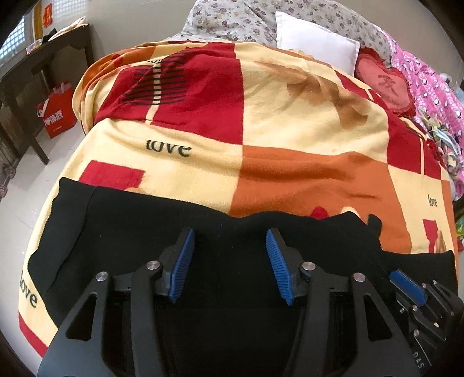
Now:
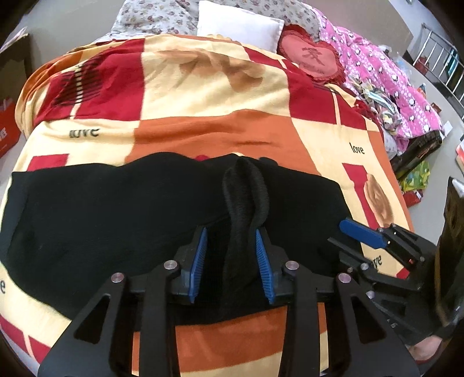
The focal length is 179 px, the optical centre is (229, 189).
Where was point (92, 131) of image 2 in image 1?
[181, 149]
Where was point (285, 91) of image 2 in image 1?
[385, 134]
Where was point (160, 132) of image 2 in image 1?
[273, 170]
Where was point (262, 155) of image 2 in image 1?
[369, 211]
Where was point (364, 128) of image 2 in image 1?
[439, 177]
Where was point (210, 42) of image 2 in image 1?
[304, 61]
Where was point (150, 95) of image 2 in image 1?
[252, 114]
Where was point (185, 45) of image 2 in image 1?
[280, 60]
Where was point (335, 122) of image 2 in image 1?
[419, 172]
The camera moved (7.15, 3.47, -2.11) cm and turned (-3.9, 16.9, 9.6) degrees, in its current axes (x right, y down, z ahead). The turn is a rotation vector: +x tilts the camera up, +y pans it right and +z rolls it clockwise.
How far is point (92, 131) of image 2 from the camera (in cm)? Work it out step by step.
Same point in image 1: (181, 149)
Lens distortion: too large to triangulate
Depth ≈ 17.0 cm
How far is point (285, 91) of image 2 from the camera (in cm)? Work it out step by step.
Same point in image 1: (385, 134)
Lens distortion: too large to triangulate
Depth ≈ 28.3 cm
